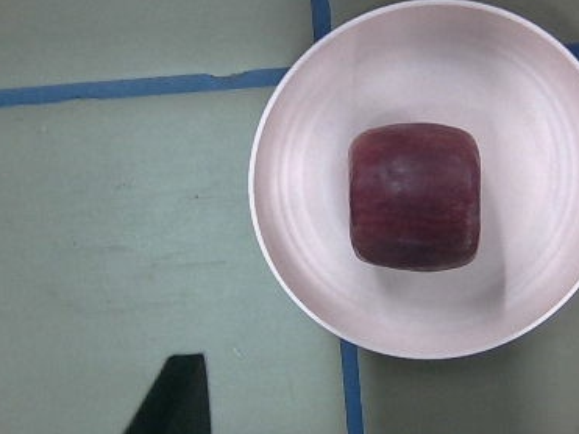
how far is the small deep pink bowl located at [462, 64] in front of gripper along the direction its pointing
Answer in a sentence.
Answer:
Along where the gripper points, the separation between its tips and the small deep pink bowl located at [462, 64] is 248 mm.
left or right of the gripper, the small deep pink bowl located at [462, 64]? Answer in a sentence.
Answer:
The small deep pink bowl located at [462, 64] lies to the gripper's right.
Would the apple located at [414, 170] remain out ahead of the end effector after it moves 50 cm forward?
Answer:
no
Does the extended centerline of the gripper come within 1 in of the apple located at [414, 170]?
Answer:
yes
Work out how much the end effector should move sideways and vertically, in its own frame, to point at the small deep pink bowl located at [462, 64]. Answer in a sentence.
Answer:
Move the gripper 31 mm to the right and 59 mm up.
